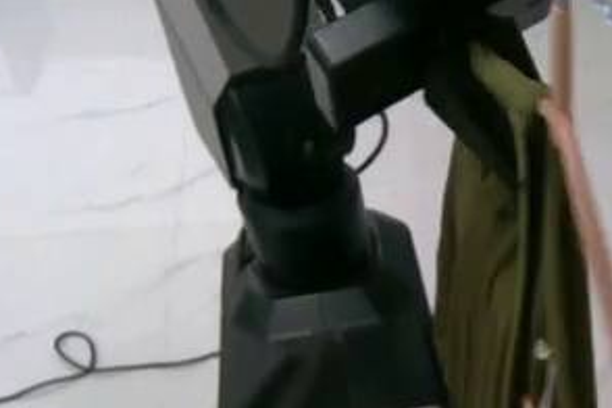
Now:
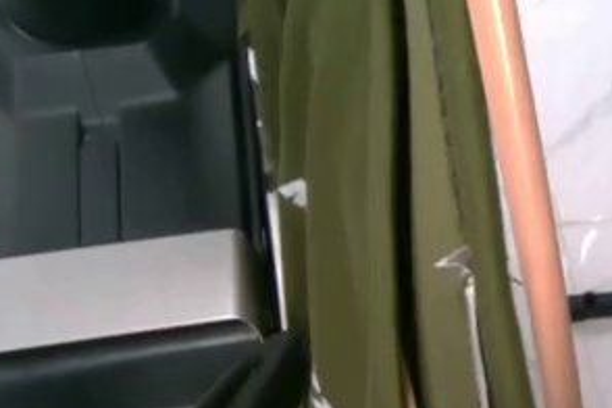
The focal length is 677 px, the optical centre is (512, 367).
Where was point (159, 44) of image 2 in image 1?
[369, 287]
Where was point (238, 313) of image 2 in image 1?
out of view
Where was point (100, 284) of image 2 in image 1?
out of view
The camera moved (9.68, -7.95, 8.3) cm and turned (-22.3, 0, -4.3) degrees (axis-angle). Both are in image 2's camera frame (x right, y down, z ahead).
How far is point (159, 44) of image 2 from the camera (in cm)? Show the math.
Same point in image 1: (369, 287)
Lens distortion: too large to triangulate
Depth ~ 36.4 cm
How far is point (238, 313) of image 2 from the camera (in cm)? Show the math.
Same point in image 1: out of view, so can't triangulate
Depth ~ 32.7 cm
